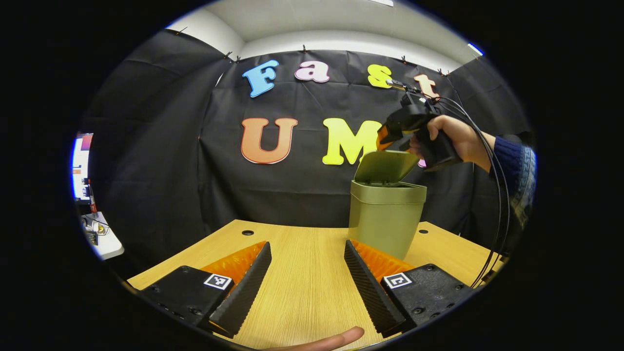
am i right that the wooden table @ (302, 292) is further from camera than pixel (342, 262) -> nope
am i right that pixel (201, 100) is further from camera than the olive-green bin @ (388, 221) -> yep
am i right that pixel (421, 242) is further from camera than pixel (418, 201) -> yep
